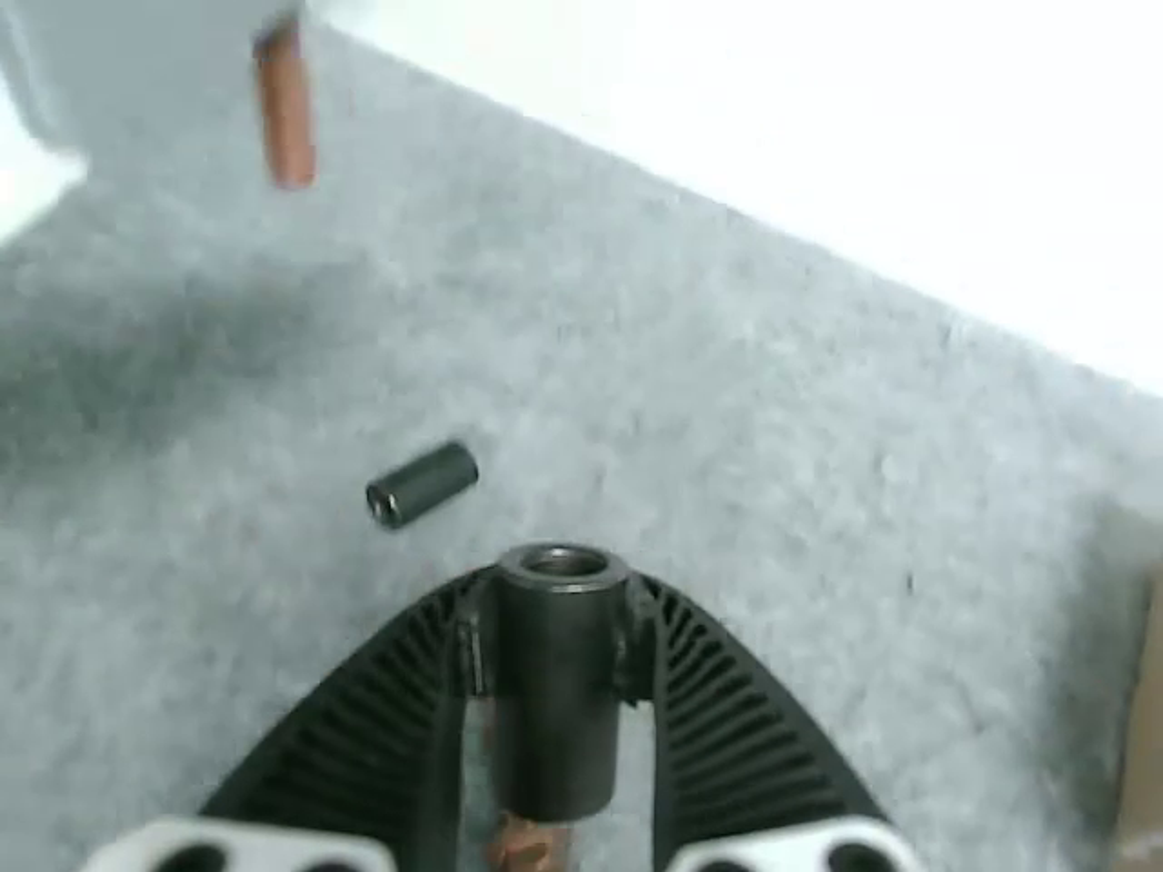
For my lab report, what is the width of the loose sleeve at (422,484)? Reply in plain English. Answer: Maybe 17 millimetres.
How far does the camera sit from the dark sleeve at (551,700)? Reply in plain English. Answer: The depth is 114 millimetres.
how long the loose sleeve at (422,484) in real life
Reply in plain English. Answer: Around 37 millimetres, longest side.
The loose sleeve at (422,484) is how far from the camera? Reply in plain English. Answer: Approximately 262 millimetres.
